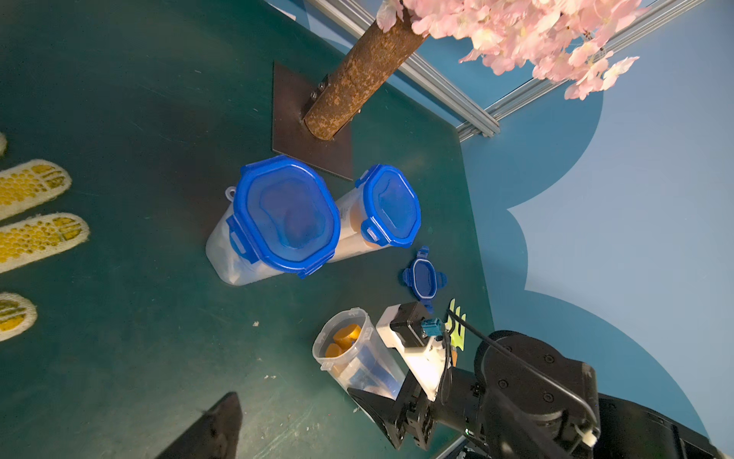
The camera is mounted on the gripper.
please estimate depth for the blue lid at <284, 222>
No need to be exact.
20 cm

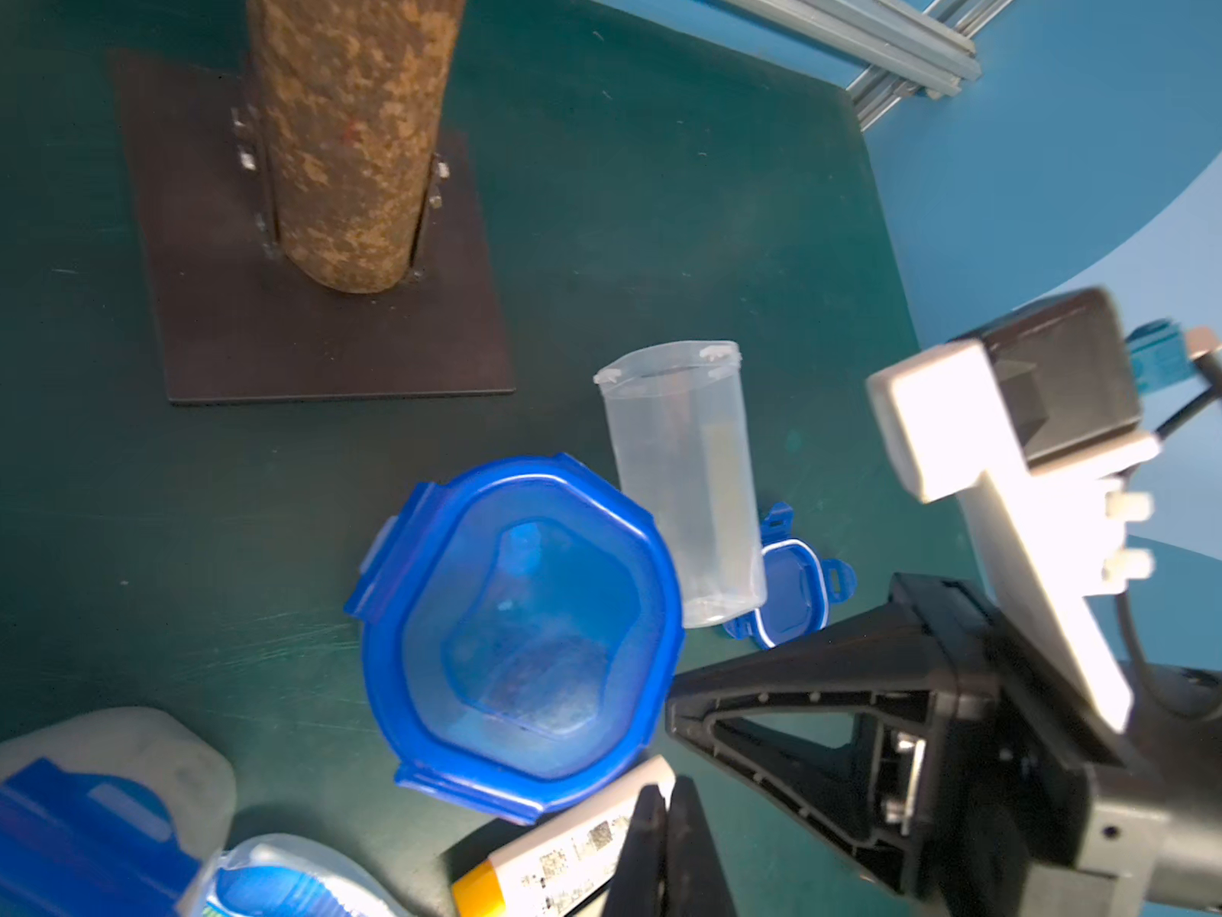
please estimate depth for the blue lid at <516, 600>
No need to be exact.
13 cm

